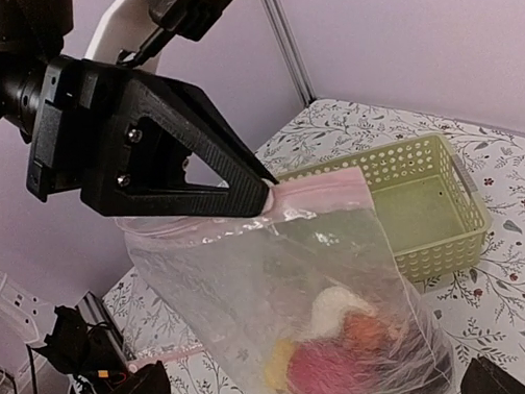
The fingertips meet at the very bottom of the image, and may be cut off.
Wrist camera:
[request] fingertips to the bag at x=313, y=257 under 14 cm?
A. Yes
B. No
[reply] A. Yes
